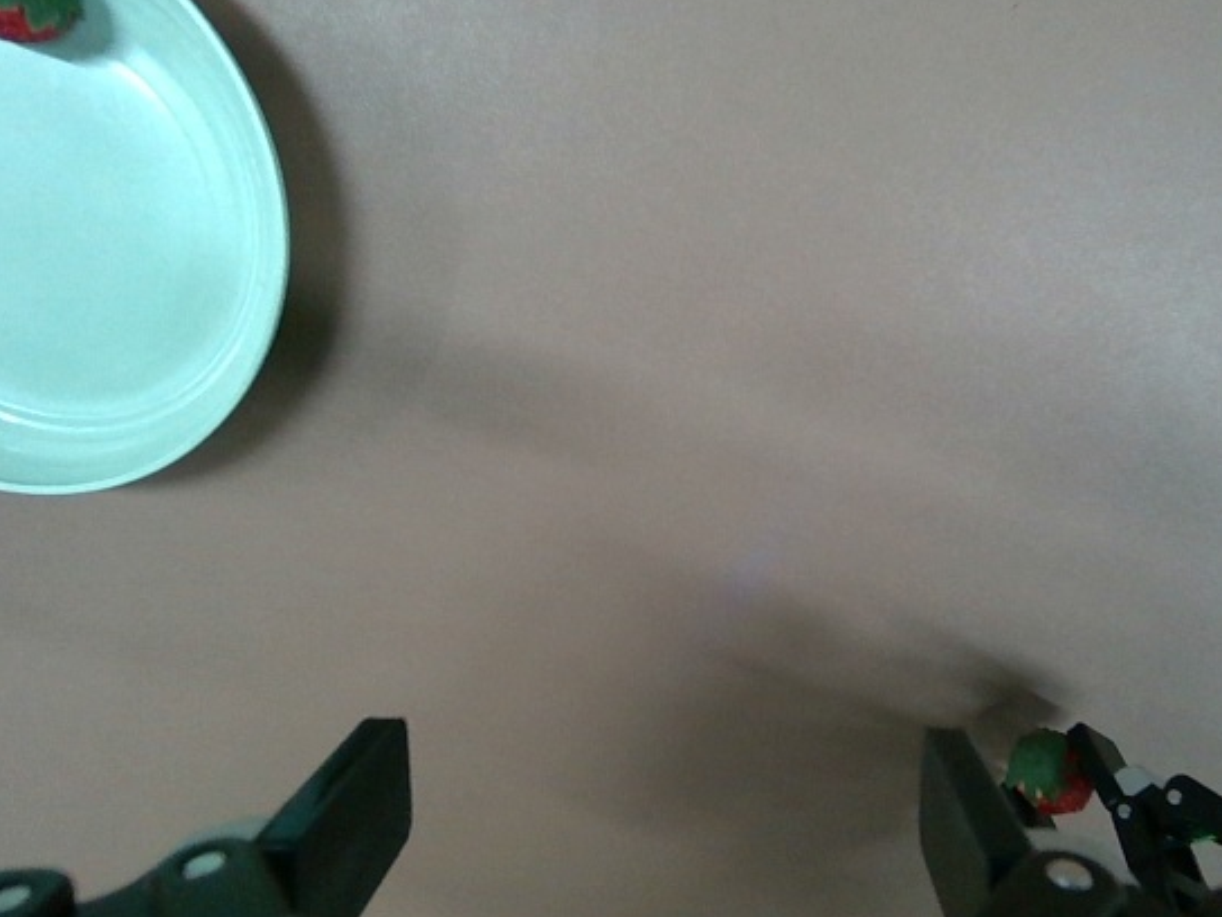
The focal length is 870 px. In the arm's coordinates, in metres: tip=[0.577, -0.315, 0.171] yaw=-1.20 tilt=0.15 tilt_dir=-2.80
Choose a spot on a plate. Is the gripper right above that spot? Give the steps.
Plate: pixel (131, 279)
Going straight down, the gripper lands at: (696, 500)
Gap right in the image ≈ -0.200 m
Gap up in the image ≈ 0.088 m
Image right, in the arm's axes = (cos(yaw), sin(yaw)) = (cos(-1.20), sin(-1.20)) = (0.362, -0.932)
Image up, in the arm's axes = (-sin(yaw), cos(yaw)) = (0.932, 0.362)
Move = gap right × image right + gap up × image up = -0.200 × (0.362, -0.932) + 0.088 × (0.932, 0.362) = (0.010, 0.218) m
Goal = tip + move = (0.577, -0.315) + (0.010, 0.218) = (0.587, -0.097) m
Length of the move = √(0.010² + 0.218²) = 0.218 m
Lined up (within 0.02 m)? 0.218 ≥ 0.02, so no
